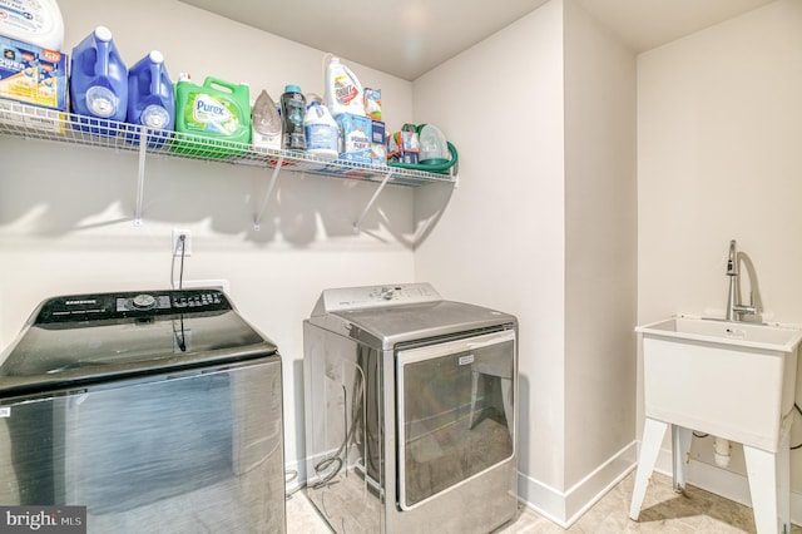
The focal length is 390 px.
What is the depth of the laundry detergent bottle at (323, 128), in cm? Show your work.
Endpoints: (315, 96), (318, 156)
True size ≈ 25.7 cm
Size in the image = √((318 - 315)² + (156 - 96)²) = 60 px
Distance = focal length × true size / size in the image = 390 × 25.7 / 60 = 167.1 cm
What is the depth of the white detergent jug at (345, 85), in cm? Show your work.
Endpoints: (336, 57), (342, 113)
True size ≈ 26.5 cm
Size in the image = √((342 - 336)² + (113 - 57)²) = 56 px
Distance = focal length × true size / size in the image = 390 × 26.5 / 56 = 184.6 cm
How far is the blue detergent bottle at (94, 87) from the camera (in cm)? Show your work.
Endpoints: (98, 26), (98, 135)
True size ≈ 35.1 cm
Size in the image = 135 - 26 = 109 px
Distance = focal length × true size / size in the image = 390 × 35.1 / 109 = 125.6 cm
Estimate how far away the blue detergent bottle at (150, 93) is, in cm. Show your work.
Endpoints: (153, 50), (150, 147)
True size ≈ 33.7 cm
Size in the image = √((153 - 150)² + (147 - 50)²) = 97 px
Distance = focal length × true size / size in the image = 390 × 33.7 / 97 = 135.5 cm
